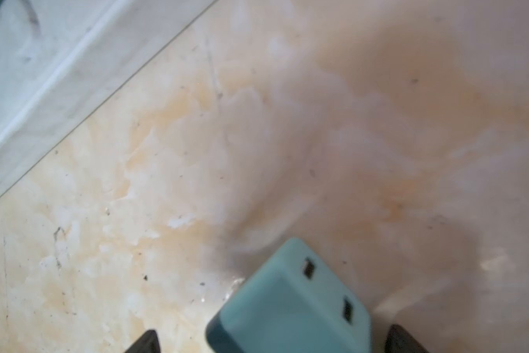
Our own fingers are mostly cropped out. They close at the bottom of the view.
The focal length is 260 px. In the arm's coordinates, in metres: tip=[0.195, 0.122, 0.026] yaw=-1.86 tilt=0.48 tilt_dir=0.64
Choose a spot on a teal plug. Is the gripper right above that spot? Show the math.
Teal plug: at (291, 333)
Where the gripper would land: (266, 346)
Error right in the picture ≈ 0.012 m
Error up in the picture ≈ 0.013 m
Picture right, in the arm's axes = (cos(yaw), sin(yaw)) = (cos(-1.86), sin(-1.86)) = (-0.285, -0.958)
Picture up, in the arm's axes = (-sin(yaw), cos(yaw)) = (0.958, -0.285)
Move = error right × picture right + error up × picture up = 0.012 × (-0.285, -0.958) + 0.013 × (0.958, -0.285) = (0.009, -0.015) m
New position = tip + move = (0.195, 0.122) + (0.009, -0.015) = (0.204, 0.107) m
Distance to move = √(0.009² + (-0.015)²) = 0.017 m
Lined up (within 0.02 m)? 0.017 < 0.02, so yes
